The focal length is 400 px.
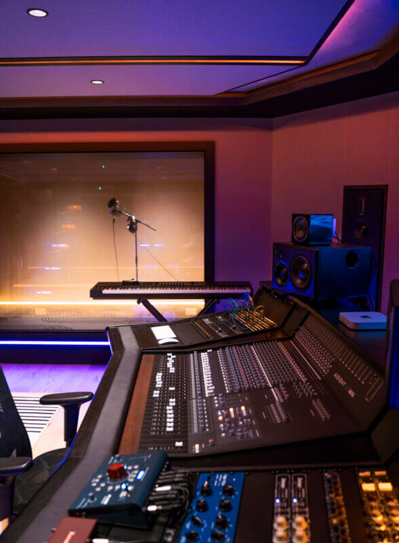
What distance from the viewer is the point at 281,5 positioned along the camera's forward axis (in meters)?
2.03

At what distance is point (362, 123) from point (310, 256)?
214cm

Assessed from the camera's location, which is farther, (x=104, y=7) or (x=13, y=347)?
(x=13, y=347)

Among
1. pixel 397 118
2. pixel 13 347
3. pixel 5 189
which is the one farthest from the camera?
pixel 5 189

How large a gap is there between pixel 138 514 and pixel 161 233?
17.1 ft

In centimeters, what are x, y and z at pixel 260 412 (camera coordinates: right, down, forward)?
(19, 44, 127)

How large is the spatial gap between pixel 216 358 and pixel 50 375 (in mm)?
2694

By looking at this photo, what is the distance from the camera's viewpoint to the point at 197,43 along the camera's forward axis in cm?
253

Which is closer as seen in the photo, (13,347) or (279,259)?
(279,259)

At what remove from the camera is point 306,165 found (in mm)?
4016

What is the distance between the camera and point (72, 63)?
111 inches

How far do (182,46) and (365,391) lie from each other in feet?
7.69

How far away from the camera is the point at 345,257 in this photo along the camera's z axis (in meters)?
2.01

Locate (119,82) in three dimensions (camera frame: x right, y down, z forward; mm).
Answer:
(-650, -1541, 3281)

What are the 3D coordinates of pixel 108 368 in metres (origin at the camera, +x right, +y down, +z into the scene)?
(-0.39, 0.41, 1.71)

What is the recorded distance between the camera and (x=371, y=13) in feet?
7.27

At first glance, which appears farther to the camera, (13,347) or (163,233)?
(163,233)

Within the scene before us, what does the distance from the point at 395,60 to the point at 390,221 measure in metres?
1.26

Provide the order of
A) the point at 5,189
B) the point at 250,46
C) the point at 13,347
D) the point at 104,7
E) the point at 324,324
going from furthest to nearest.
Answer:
the point at 5,189 > the point at 13,347 > the point at 250,46 > the point at 104,7 > the point at 324,324

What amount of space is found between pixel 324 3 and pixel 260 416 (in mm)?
1977

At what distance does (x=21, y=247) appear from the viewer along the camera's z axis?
581 cm

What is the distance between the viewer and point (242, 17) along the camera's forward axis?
7.13ft

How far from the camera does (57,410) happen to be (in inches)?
129
